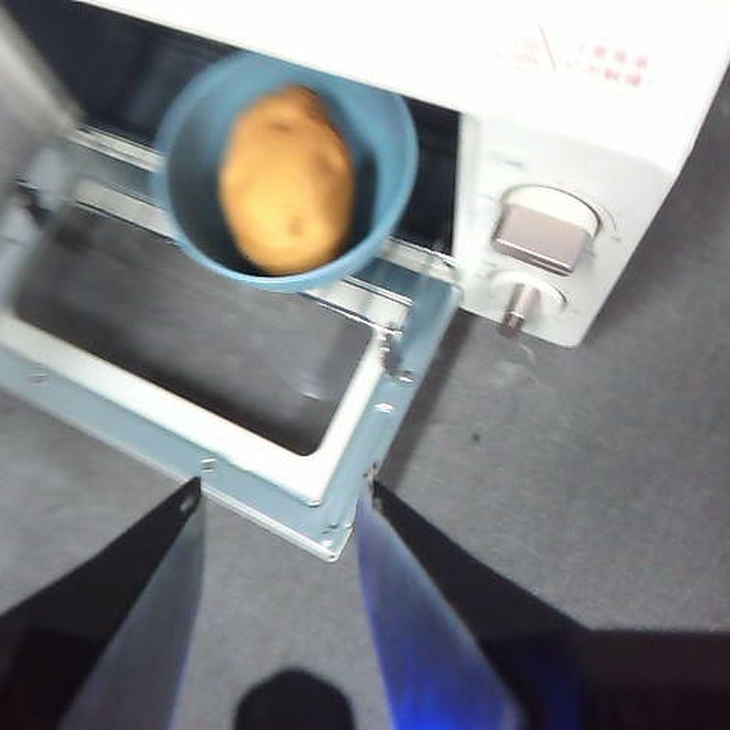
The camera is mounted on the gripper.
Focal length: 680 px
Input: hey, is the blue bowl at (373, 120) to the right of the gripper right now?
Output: Yes
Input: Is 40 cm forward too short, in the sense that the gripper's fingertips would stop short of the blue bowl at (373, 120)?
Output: No
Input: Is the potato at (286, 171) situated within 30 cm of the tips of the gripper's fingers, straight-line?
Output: Yes
